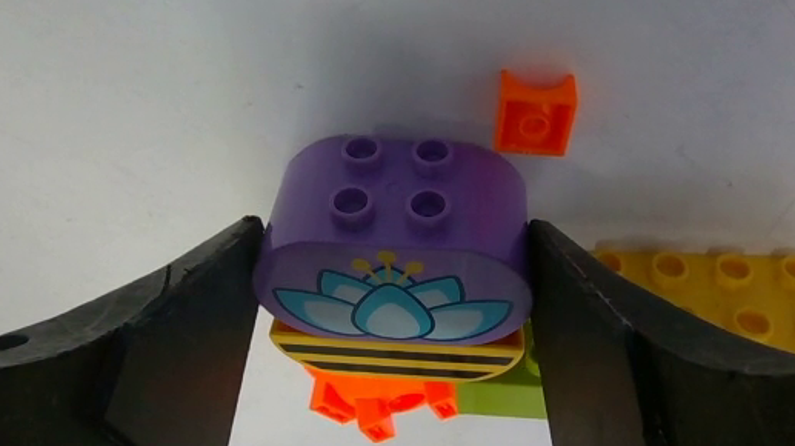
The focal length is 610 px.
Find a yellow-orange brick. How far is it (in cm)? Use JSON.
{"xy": [769, 299], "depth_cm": 15.2}
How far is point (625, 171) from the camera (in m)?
0.144
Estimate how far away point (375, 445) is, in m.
0.277
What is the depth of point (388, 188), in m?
0.132
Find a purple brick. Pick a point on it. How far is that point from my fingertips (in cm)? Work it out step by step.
Where the fingertips would meet: at (393, 231), depth ≈ 14.9 cm
Purple brick: at (394, 240), depth ≈ 12.2 cm
Forward = object depth - fingertip depth = 12.2 - 14.9 = -2.7 cm
Right of the fingertips ≈ 0.1 cm
Down from the fingertips ≈ -0.1 cm
Total distance = sqrt(forward^2 + right^2 + down^2) = sqrt((-2.7)^2 + 0.1^2 + (-0.1)^2) = 2.7 cm
